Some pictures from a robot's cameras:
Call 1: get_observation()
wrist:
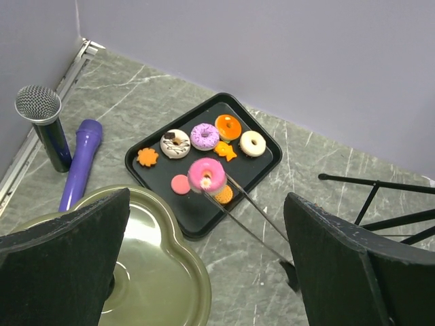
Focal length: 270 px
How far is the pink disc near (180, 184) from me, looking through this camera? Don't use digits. twenty-three inches
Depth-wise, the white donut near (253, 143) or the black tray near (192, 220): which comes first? the black tray
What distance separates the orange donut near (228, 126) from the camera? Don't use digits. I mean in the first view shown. twenty-six inches
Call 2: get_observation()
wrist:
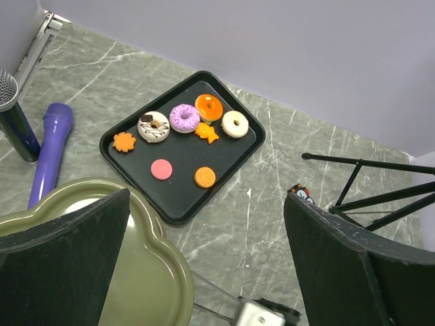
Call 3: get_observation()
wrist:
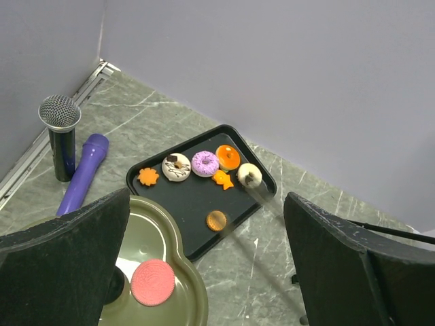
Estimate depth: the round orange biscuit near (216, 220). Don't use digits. twenty-four inches
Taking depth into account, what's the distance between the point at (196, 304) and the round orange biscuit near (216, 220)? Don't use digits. thirteen inches
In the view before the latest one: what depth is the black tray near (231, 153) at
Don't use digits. twenty-five inches
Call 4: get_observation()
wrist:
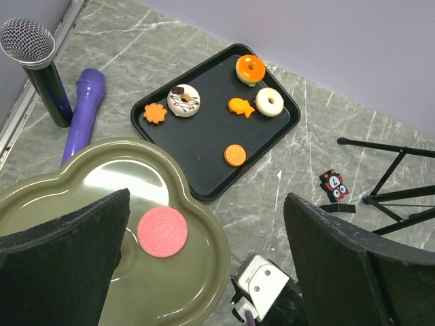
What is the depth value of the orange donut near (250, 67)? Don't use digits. twenty-four inches
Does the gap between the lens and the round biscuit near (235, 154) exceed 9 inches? yes
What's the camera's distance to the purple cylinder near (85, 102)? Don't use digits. eighteen inches
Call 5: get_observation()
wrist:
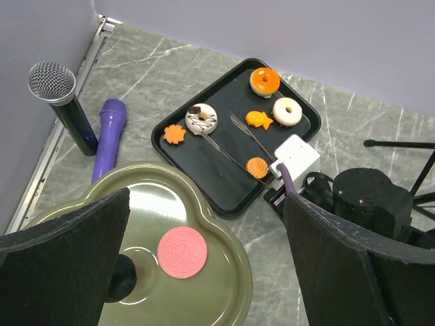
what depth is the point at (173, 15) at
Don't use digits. twenty-three inches
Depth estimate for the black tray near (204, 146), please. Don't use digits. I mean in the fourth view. twenty-two inches
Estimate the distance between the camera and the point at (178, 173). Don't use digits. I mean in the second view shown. twenty-three inches
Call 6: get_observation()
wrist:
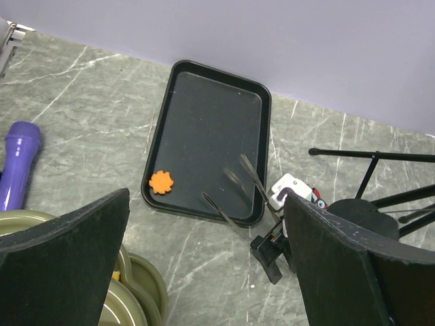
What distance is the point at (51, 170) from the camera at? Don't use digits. eighteen inches
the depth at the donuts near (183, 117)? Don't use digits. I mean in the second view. twenty-three inches
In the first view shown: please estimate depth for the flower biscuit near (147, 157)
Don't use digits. twenty-three inches
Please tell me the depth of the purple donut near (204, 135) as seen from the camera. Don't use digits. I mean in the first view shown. twenty-five inches
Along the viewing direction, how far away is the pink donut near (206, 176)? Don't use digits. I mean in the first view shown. eighteen inches
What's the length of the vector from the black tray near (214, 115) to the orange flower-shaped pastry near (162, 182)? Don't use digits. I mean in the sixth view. eight inches
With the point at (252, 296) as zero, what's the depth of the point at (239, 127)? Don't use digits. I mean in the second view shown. four inches
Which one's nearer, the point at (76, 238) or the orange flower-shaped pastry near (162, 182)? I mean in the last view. the point at (76, 238)
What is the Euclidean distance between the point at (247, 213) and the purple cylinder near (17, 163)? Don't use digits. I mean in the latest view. sixteen inches
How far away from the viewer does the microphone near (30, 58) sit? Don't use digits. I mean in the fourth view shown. eleven inches
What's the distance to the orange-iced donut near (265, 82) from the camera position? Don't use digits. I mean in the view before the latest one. twenty-four inches
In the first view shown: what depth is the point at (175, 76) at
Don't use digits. twenty-eight inches
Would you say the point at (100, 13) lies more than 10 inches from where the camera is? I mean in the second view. yes
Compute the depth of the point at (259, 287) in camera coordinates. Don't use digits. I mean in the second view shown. twenty-two inches
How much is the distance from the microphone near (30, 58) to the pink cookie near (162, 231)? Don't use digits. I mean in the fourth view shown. ten inches
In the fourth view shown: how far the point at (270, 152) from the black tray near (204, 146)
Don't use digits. six inches
